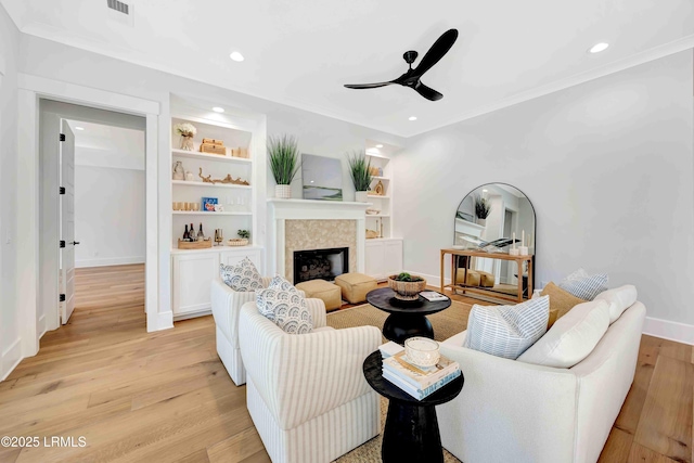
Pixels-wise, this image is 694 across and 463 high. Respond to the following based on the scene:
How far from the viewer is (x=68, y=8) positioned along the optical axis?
89.7 inches

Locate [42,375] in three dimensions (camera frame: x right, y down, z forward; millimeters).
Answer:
(-2356, 1117, 2176)

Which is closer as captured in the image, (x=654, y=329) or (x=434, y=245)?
(x=654, y=329)

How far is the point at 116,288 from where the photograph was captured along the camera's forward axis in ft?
15.7

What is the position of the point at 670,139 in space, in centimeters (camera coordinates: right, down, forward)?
(329, -94, 286)

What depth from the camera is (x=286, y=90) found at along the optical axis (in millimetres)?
3721

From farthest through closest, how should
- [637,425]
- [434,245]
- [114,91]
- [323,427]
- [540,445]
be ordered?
[434,245], [114,91], [637,425], [323,427], [540,445]

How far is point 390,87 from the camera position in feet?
11.9

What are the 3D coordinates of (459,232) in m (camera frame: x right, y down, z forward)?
(1.88, 0.02, 4.70)

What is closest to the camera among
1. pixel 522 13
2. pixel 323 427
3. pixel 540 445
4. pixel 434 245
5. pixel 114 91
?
pixel 540 445

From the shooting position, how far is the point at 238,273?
7.69ft

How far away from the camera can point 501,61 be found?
301cm

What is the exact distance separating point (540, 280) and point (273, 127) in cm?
426

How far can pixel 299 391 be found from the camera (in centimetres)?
124

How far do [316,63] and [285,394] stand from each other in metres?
3.16

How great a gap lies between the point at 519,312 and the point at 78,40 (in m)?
4.22

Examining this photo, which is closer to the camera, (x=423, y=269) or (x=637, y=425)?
(x=637, y=425)

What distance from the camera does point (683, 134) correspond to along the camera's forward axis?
279 cm

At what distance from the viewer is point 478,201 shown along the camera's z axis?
14.6 feet

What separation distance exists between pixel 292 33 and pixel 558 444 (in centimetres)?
328

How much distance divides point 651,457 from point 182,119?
5095mm

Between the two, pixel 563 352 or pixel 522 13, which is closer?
pixel 563 352

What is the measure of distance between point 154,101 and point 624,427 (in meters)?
4.73
